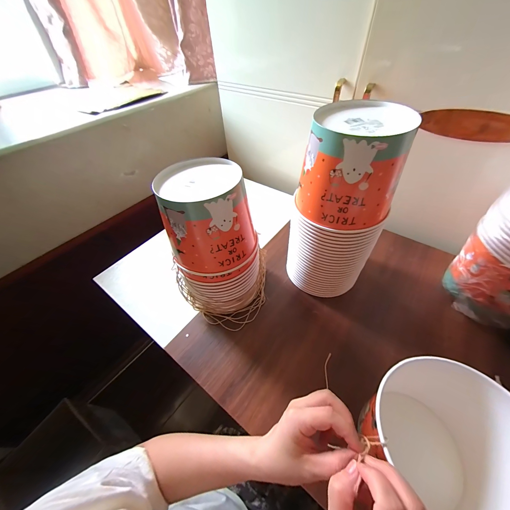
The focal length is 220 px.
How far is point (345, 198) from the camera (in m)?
0.328
